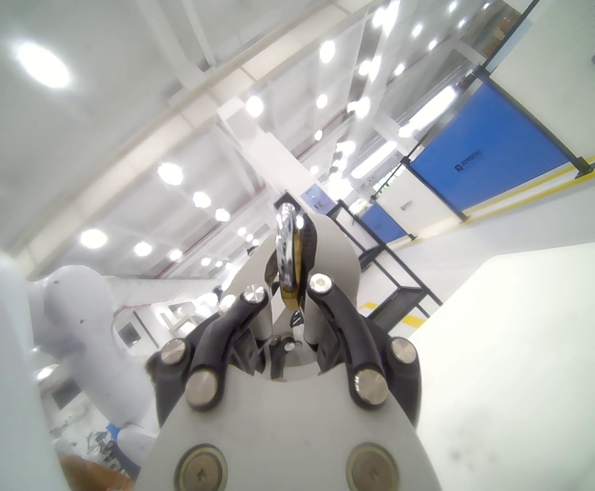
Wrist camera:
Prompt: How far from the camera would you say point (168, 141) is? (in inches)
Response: It's 95.0 inches away.

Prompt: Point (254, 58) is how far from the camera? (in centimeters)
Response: Somewhere near 250.6 centimeters.

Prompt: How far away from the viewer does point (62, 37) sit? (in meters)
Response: Looks like 1.515 meters.

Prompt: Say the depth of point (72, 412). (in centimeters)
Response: 370.0 centimeters from the camera.

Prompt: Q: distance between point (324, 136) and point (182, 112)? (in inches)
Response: Somewhere around 122.1 inches.

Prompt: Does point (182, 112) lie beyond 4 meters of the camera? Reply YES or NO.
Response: NO

